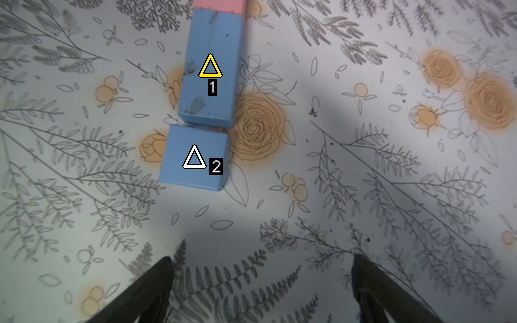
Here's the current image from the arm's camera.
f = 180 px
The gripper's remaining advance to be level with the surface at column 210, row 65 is 5.3 centimetres.
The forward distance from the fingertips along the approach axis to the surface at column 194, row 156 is 2.4 centimetres.
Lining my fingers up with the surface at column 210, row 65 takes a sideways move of 3.0 centimetres to the left.
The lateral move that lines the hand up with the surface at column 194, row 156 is 3.6 centimetres to the left.
